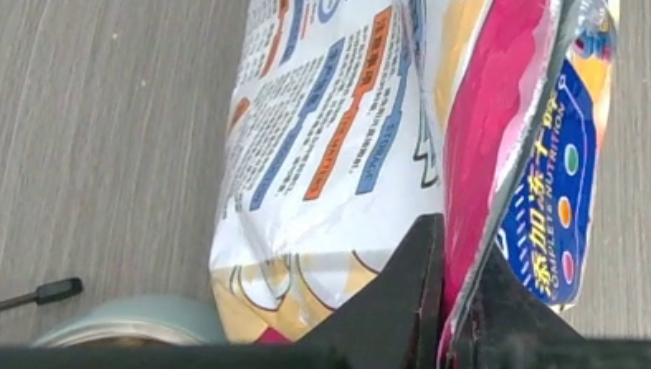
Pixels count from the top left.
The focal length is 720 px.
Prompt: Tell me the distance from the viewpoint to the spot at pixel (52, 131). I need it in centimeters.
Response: about 44.2 centimeters

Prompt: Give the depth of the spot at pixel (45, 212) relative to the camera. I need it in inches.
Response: about 17.0 inches

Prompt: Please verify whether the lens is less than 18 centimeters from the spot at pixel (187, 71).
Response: no

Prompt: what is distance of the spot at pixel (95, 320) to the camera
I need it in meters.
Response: about 0.369 meters

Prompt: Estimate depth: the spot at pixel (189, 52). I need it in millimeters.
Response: about 447 millimeters

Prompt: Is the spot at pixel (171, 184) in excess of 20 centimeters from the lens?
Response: yes

